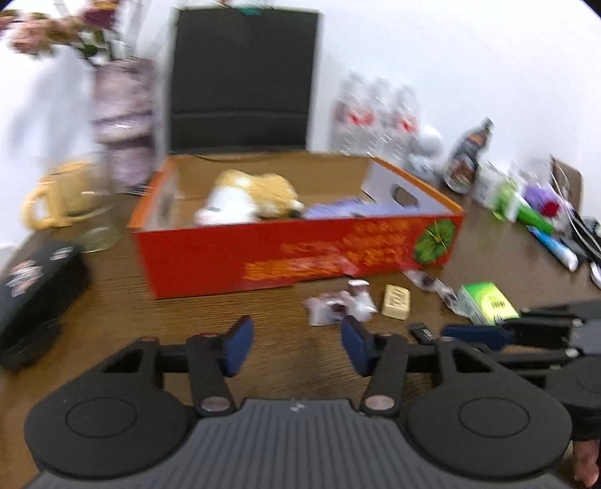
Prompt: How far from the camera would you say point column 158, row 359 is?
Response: 8.2 centimetres

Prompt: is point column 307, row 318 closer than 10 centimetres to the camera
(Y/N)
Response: N

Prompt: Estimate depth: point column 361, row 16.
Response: 45.1 centimetres

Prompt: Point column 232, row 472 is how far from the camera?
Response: 3.8 centimetres

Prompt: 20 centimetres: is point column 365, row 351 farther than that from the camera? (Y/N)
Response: N

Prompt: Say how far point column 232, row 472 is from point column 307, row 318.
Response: 19.4 centimetres

